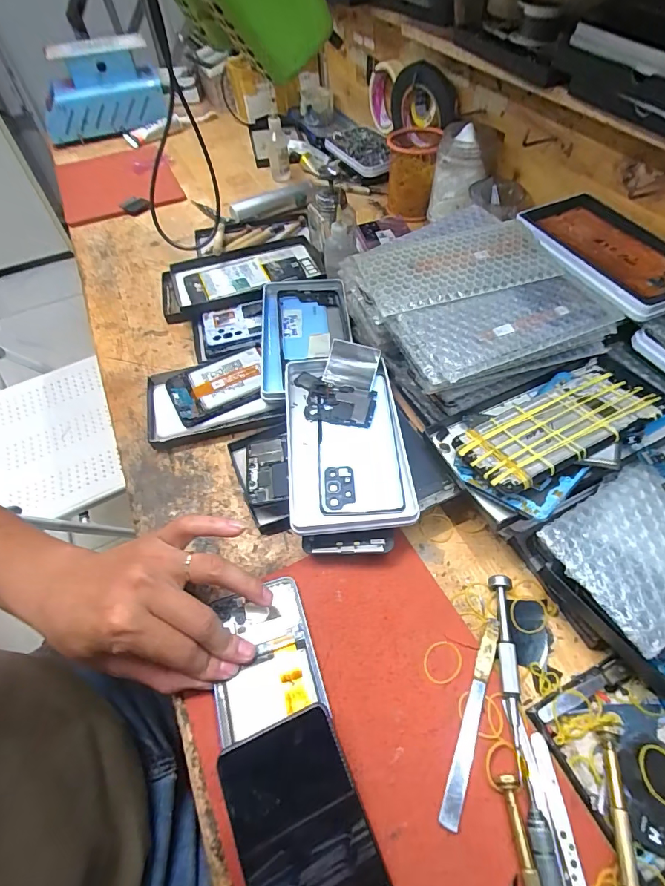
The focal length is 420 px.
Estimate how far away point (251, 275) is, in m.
0.557
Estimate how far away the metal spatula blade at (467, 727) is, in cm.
28.6
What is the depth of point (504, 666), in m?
0.292
